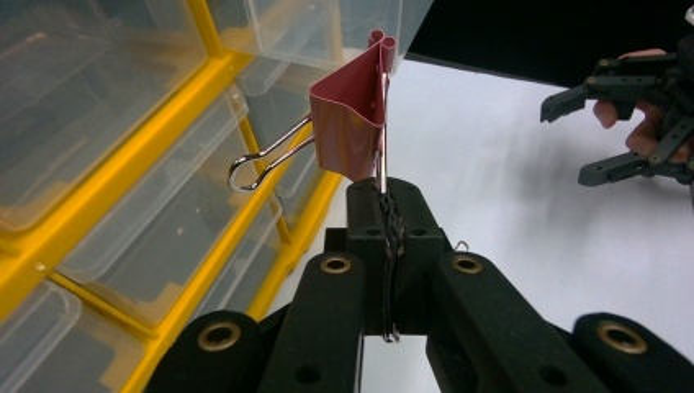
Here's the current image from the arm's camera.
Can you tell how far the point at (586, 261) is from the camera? Roughly 336 millimeters
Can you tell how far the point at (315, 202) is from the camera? Roughly 361 millimeters
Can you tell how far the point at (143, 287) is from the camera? Roughly 178 millimeters
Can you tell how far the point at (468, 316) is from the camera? Roughly 60 millimeters
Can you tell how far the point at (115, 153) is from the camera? Roughly 144 millimeters
